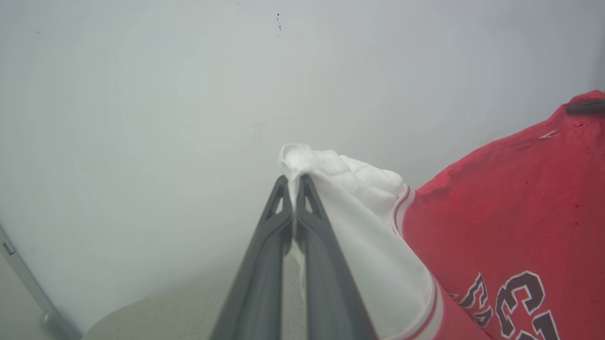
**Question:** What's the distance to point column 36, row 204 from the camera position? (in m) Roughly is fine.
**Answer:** Around 0.56 m

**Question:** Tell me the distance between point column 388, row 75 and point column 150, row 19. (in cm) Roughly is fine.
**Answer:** Around 56 cm

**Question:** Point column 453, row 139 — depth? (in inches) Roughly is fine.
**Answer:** Around 28 in

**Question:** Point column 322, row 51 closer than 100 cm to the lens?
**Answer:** Yes

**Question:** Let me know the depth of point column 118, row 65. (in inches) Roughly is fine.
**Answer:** Around 20 in

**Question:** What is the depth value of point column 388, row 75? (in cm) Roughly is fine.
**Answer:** Around 62 cm

